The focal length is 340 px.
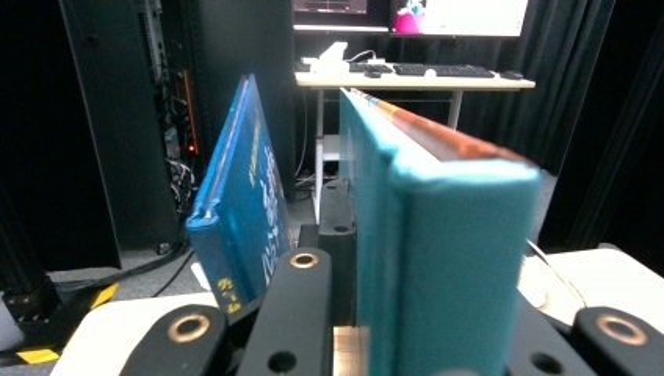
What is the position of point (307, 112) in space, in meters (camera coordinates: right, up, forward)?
(-0.139, 0.421, 1.860)

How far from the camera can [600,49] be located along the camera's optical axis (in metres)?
1.103

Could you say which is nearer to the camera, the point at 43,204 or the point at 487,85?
the point at 43,204

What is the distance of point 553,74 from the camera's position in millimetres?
2121

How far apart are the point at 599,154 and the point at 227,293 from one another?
1574 millimetres

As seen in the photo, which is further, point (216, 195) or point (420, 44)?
point (420, 44)

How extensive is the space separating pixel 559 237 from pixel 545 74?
120.1cm

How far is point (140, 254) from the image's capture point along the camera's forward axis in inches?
58.22

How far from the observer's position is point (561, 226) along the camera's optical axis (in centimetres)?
141.5

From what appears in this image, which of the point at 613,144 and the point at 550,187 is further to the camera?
the point at 550,187

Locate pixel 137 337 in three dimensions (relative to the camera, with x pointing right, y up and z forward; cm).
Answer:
(-22.8, -17.2, 39.2)

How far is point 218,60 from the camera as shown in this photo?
5.298 feet

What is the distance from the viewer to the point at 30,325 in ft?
3.692

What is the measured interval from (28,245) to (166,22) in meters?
1.091

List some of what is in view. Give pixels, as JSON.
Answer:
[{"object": "book", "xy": [447, 259]}]

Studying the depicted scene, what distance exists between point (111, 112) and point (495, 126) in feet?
6.971

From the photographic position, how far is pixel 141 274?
4.538 ft

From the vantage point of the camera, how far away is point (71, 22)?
998 millimetres
